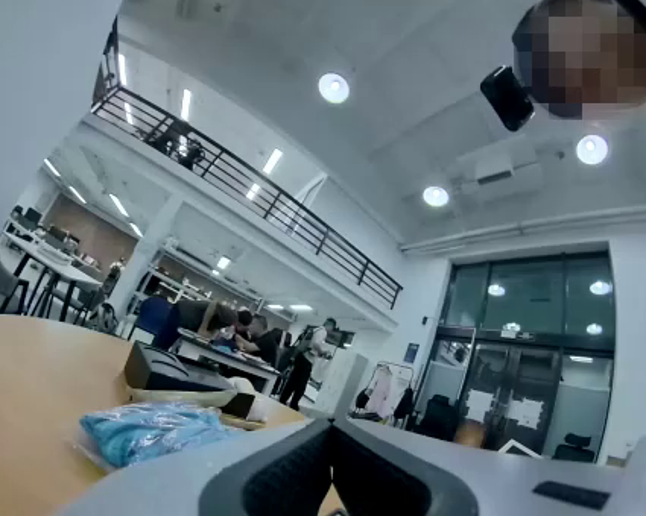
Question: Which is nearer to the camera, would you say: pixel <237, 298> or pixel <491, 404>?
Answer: pixel <491, 404>

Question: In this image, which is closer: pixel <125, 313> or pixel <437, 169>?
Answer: pixel <125, 313>

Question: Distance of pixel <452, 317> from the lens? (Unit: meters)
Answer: 4.95

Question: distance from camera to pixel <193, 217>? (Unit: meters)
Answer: 3.82

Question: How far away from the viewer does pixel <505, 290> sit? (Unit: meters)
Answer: 4.32

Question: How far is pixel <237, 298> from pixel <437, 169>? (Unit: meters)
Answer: 5.03

